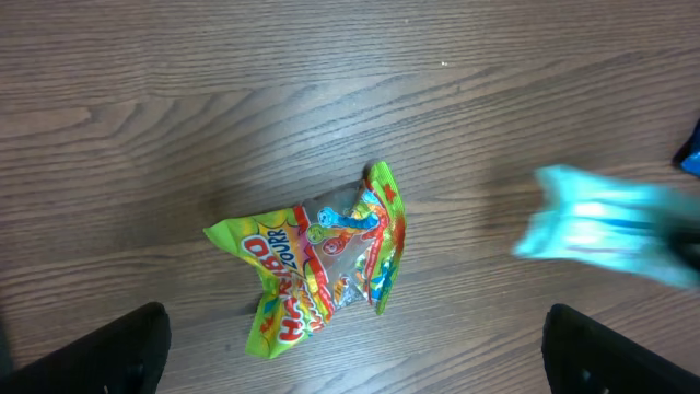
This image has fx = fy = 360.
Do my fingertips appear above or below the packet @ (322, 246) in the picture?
below
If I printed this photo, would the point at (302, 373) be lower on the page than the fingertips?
yes
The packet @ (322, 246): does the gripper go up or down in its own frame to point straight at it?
down
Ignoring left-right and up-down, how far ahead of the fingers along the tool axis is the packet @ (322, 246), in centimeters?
approximately 17.0 centimeters
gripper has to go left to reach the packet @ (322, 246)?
yes
